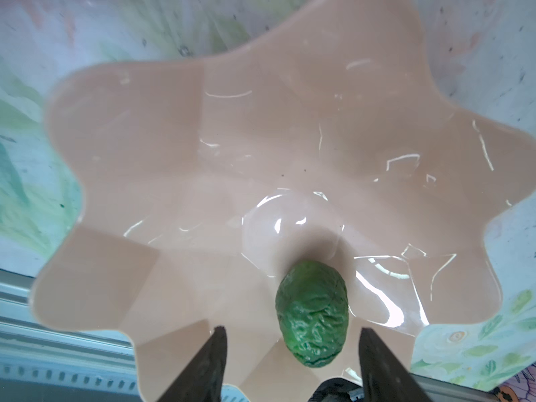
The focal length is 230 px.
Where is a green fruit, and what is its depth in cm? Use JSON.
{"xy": [311, 313], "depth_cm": 14.0}
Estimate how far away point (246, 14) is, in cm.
11.6
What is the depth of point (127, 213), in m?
0.121
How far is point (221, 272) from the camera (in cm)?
17.6
